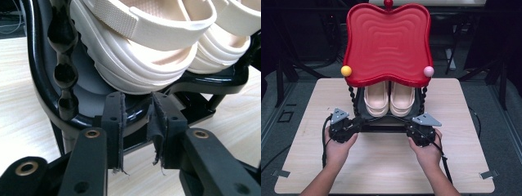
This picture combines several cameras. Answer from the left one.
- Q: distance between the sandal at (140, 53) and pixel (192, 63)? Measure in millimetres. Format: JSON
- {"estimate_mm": 81}
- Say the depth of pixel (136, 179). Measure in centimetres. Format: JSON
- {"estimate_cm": 22.6}
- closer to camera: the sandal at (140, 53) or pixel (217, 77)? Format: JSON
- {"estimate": "sandal at (140, 53)"}
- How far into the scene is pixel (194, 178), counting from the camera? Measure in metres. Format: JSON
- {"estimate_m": 0.070}
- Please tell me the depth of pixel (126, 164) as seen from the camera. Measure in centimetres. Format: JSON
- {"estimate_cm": 23.7}
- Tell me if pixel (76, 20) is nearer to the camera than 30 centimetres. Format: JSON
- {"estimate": true}
